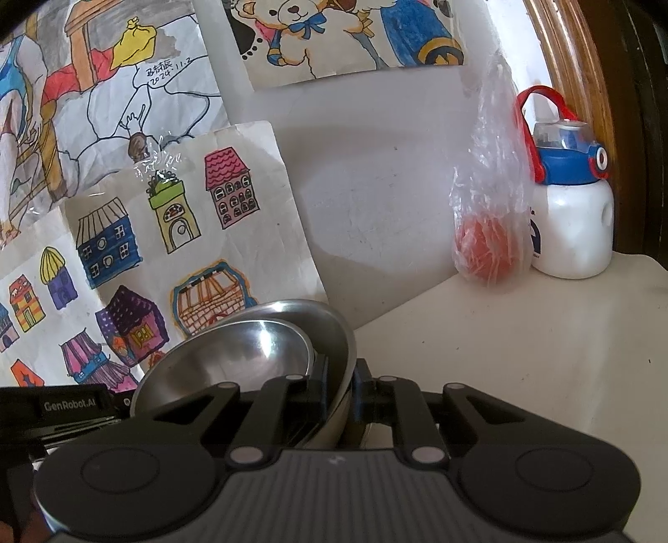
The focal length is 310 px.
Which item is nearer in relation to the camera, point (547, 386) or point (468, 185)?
point (547, 386)

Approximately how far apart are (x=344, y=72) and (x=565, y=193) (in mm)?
237

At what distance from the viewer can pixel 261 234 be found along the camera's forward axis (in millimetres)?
260

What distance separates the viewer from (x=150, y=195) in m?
0.209

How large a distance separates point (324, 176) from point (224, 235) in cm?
10.2

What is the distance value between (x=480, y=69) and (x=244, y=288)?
1.255ft

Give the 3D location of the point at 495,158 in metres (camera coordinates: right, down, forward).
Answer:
(0.137, -0.114, 0.226)

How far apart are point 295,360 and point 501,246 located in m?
0.220

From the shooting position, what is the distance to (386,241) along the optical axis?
1.019ft

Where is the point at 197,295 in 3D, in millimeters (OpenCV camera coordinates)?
(-124, 5, 252)

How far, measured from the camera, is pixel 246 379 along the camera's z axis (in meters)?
0.194

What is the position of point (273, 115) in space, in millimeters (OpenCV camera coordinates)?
(-55, -147, 228)

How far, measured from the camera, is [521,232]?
0.247 m

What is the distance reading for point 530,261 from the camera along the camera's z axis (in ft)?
0.925

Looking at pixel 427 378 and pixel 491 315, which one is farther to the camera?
pixel 491 315

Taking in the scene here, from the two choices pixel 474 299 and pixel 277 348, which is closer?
pixel 277 348

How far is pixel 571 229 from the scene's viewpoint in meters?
0.232

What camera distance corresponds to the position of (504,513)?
0.035 m

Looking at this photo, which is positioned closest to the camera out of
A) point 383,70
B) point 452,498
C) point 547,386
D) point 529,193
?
point 452,498

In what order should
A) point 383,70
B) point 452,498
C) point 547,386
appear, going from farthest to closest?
1. point 383,70
2. point 547,386
3. point 452,498

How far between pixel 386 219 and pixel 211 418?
26.9cm

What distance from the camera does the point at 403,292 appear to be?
336 millimetres

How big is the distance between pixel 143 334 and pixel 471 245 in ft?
1.064
